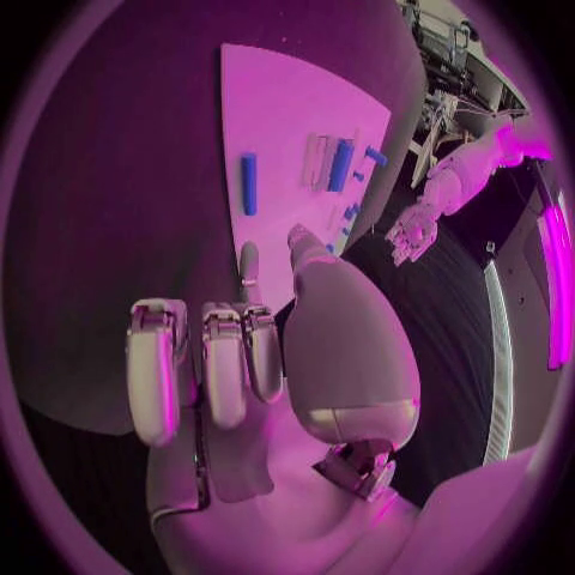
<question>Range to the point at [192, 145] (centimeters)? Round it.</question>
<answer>Estimated at 10 cm.</answer>
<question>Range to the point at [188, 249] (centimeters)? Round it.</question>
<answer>Estimated at 15 cm.</answer>
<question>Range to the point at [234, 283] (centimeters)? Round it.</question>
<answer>Estimated at 23 cm.</answer>
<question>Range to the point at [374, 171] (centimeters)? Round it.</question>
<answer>Estimated at 36 cm.</answer>
